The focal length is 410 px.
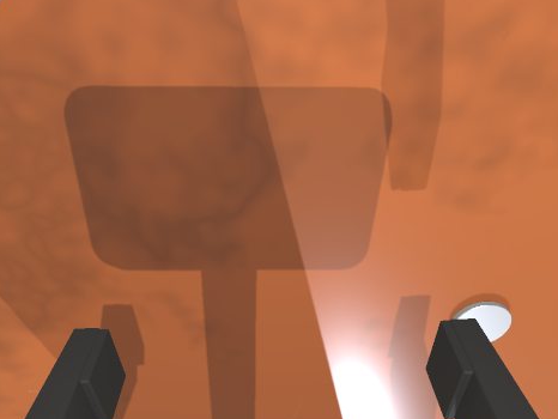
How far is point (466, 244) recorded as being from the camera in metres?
0.124

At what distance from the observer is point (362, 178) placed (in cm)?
11.0

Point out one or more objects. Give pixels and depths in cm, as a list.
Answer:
- coin [487,317]: 13.8 cm

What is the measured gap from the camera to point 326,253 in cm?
12.3

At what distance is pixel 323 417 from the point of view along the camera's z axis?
16.8 cm

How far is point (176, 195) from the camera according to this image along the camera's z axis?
0.361ft

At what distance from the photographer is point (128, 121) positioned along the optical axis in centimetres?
9.9

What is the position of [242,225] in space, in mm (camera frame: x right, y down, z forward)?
(-10, 5, 116)

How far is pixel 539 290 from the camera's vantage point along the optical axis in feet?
0.442

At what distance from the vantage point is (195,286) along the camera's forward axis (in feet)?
0.418

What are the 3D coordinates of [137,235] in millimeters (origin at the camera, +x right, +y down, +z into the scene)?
(-40, 7, 116)

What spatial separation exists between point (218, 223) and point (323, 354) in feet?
0.219

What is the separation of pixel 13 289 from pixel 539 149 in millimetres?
154
